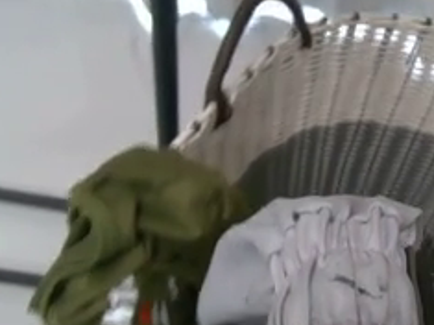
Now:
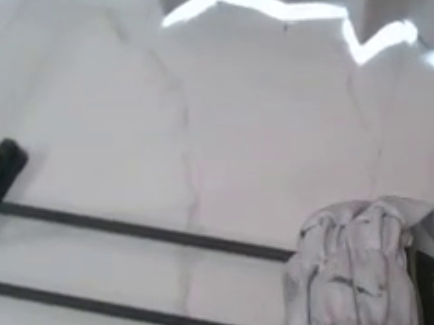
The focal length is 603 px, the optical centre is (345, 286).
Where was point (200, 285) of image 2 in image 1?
out of view
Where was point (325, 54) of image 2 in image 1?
[108, 18]
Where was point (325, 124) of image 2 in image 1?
[106, 82]
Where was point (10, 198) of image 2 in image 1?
out of view
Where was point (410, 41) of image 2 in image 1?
[200, 12]
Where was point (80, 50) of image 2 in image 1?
out of view
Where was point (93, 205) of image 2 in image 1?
out of view
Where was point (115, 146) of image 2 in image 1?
out of view
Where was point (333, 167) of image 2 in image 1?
[110, 122]
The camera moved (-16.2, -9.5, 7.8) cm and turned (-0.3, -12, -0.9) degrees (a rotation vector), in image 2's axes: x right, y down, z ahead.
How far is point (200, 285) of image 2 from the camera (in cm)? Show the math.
Same point in image 1: out of view, so can't triangulate
Depth ≈ 91.5 cm
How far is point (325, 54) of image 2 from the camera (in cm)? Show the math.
Same point in image 1: (108, 18)
Lens distortion: small
Without the rotation = (108, 18) rotated by (0.3, 12, 0.9) degrees = (248, 27)
Shift in x = 248 − 325 = -77 px
Pixels from centre = 248 − 345 = -97 px
Depth = (focal length × move right − pixels from centre × move ahead) / shift = (603 × (-16.2) − (-97) × 7.8) / (-77) = (-9768.6 − (-756.6)) / (-77) = -9012 / (-77) = 117.0 cm
